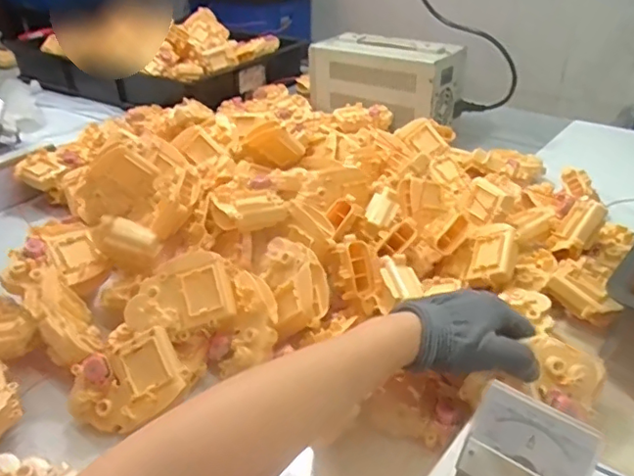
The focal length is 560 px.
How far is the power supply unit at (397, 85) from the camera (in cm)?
101.7
